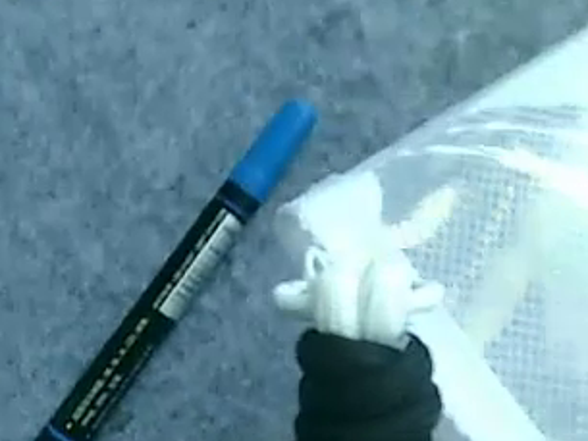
the surface at 585,101 camera range (metres): 0.205
depth of the surface at 355,126 (metres): 0.223
the surface at 494,62 depth estimate (metres): 0.221
point-to-point distance the surface at 108,324–the surface at 494,62 (metres): 0.116
the surface at 108,324 distance to camera (metres): 0.219
lens-to-surface at 272,124 distance (metres): 0.218
